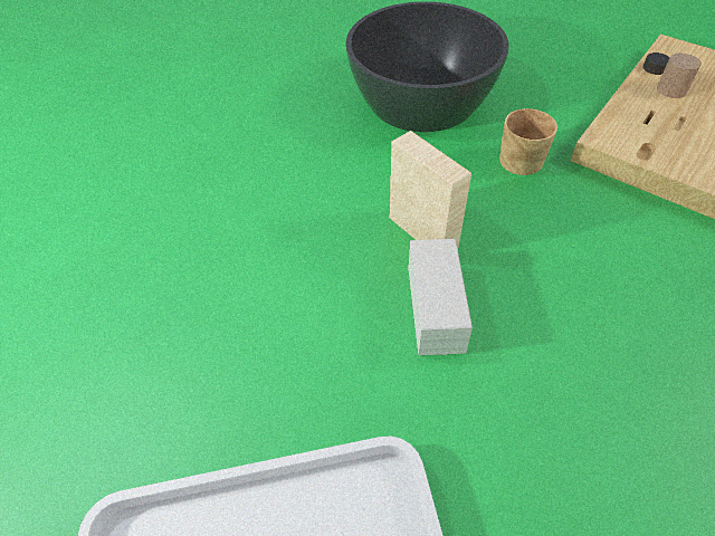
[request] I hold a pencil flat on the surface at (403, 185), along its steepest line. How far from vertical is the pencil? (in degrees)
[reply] 0 degrees.
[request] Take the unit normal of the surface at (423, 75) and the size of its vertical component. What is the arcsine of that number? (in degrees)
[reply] 90 degrees.
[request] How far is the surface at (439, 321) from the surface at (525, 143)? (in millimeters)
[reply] 191 mm.
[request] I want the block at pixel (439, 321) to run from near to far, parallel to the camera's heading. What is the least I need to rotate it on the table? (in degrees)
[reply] 0 degrees.
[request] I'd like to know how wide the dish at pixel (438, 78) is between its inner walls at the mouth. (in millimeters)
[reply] 139 mm.
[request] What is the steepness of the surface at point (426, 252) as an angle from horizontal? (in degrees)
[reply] 0 degrees.
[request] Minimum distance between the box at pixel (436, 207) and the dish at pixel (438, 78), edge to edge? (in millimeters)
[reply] 81 mm.
